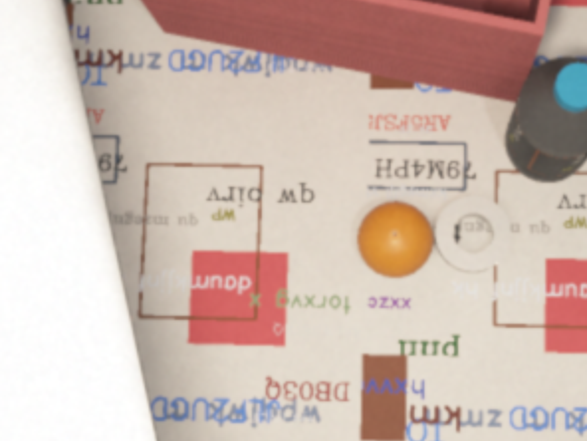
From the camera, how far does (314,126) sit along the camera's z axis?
2.816 ft

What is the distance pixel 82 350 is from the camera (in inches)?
11.76

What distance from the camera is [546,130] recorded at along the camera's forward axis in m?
0.711

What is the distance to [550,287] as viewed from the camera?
0.816 metres

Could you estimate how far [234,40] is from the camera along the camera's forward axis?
2.814 feet

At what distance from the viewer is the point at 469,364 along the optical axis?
2.672 feet
